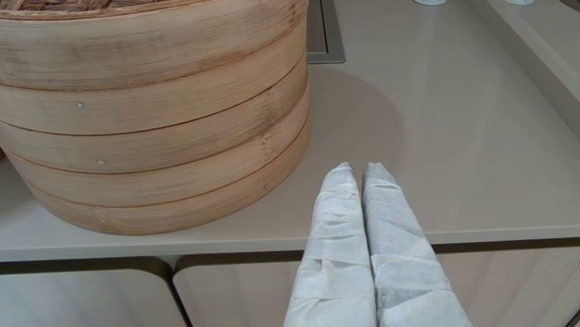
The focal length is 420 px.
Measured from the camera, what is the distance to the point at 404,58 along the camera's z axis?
49.9 cm

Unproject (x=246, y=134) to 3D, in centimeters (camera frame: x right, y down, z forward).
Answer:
(-3.1, -2.0, 30.7)

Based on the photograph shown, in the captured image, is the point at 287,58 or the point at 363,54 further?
the point at 363,54

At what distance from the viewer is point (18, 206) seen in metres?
0.356

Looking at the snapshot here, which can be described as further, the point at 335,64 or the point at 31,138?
the point at 335,64

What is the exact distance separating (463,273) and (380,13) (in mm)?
384

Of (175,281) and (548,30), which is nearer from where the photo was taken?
(175,281)

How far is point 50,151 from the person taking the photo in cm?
29.0

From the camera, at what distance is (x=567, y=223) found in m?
0.314

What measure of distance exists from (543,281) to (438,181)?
13.6 cm

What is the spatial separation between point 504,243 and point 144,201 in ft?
0.933

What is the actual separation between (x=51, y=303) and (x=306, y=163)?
24.8 cm

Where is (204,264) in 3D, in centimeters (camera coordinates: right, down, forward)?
(-6.8, 8.2, 33.7)

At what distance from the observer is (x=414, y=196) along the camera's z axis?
13.66 inches

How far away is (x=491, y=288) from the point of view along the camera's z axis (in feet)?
1.177

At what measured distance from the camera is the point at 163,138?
0.278 metres

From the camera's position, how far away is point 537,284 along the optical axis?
0.357m

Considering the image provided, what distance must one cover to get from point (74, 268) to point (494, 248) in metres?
0.339

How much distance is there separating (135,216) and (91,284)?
3.11 inches

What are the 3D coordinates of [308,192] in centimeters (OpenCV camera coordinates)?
(1.7, 2.5, 35.7)

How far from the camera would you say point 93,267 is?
1.108 ft
